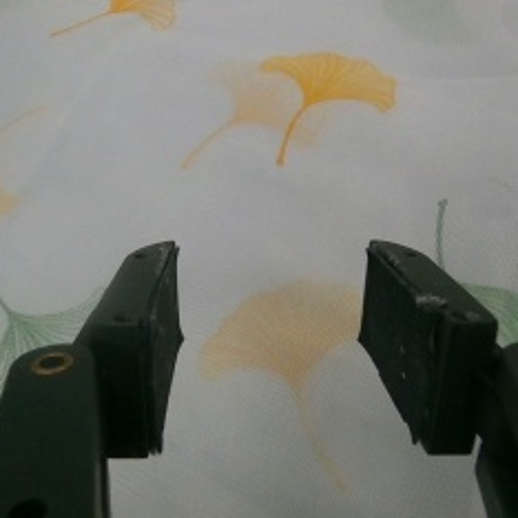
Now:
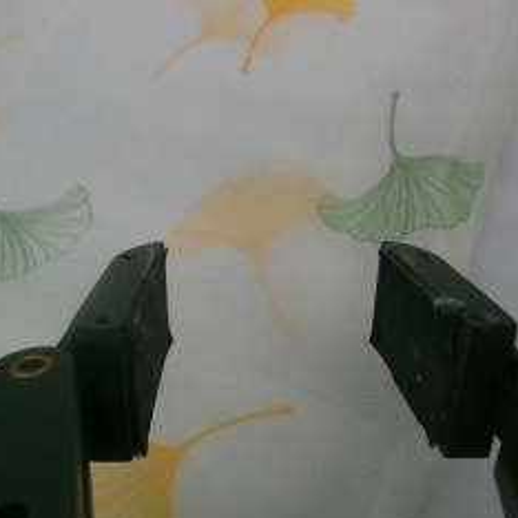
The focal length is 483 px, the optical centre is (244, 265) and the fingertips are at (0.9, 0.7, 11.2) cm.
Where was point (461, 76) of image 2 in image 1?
[511, 182]
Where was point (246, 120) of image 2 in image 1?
[282, 220]
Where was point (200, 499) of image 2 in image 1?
out of view
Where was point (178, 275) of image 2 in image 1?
[210, 399]
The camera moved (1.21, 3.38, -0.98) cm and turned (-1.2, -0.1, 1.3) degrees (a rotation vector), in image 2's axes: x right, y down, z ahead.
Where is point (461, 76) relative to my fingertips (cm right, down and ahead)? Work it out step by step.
In image 1: (511, 182)
Lens distortion: small
With the camera's turn undone = (511, 182) rotated by (1.2, 0.1, -1.3) degrees = (511, 165)
Disparity in y = 165 − 76 = 89 px
Pixels from centre = 165 − 265 = -100 px
Depth = (focal length × move down − pixels from centre × move ahead) ÷ disparity = (483 × 3.38 − (-100) × (-0.98)) ÷ 89 = (1632.54 − 98) ÷ 89 = 1534.54 ÷ 89 = 17.2 cm
Right of the camera = (x − centre x) × depth ÷ focal length = (461 − 244) × 17.2 ÷ 483 = 7.7 cm
Down from the camera = (y − centre y) × depth ÷ focal length = (76 − 265) × 17.2 ÷ 483 = -6.7 cm
From the fingertips = (right, down, depth) − fingertips = (7.7, -6.7, 17.2) − (0.9, 0.7, 11.2) = (6.8, -7.4, 6.0) cm
If I closed now, would that point be between the fingertips? no
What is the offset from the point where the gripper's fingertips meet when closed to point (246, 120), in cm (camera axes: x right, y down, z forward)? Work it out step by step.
In image 1: (282, 220)
Lens distortion: small
With the camera's turn undone = (282, 220) rotated by (1.2, 0.1, -1.3) degrees = (282, 209)
Disparity in y = 209 − 120 = 89 px
Pixels from centre = 209 − 265 = -56 px
Depth = (focal length × move down − pixels from centre × move ahead) ÷ disparity = (483 × 3.38 − (-56) × (-0.98)) ÷ 89 = (1632.54 − 54.88) ÷ 89 = 1577.66 ÷ 89 = 17.7 cm
Right of the camera = (x − centre x) × depth ÷ focal length = (246 − 244) × 17.7 ÷ 483 = 0.1 cm
Down from the camera = (y − centre y) × depth ÷ focal length = (120 − 265) × 17.7 ÷ 483 = -5.3 cm
From the fingertips = (right, down, depth) − fingertips = (0.1, -5.3, 17.7) − (0.9, 0.7, 11.2) = (-0.8, -6.0, 6.5) cm
If I closed now, would that point be between the fingertips? no
